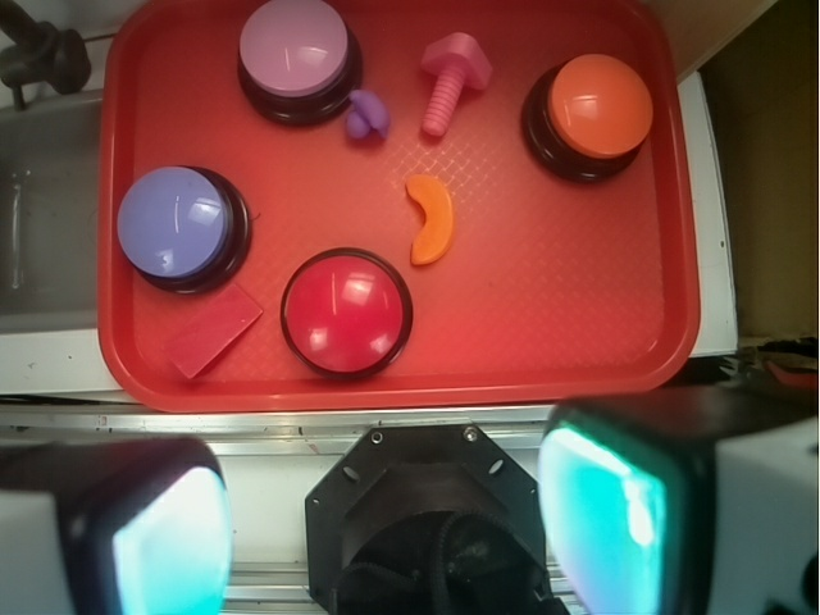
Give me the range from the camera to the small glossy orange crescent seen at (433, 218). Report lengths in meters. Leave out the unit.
0.280

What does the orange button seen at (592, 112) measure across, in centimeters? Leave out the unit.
7.1

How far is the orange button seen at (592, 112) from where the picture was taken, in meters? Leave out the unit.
0.264

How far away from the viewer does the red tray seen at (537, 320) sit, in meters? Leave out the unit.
0.292

